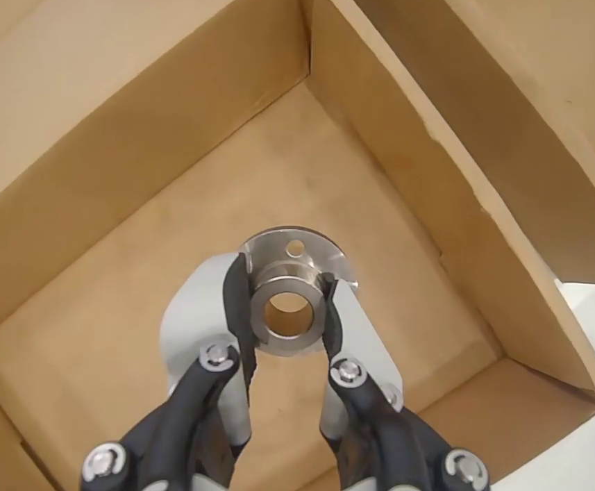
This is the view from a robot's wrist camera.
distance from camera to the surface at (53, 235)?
approx. 17.9 centimetres

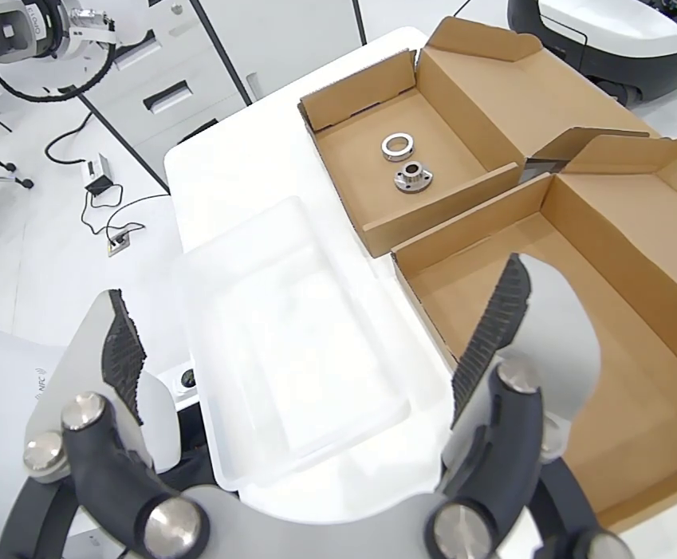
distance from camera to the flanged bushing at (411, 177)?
approx. 56.1 centimetres

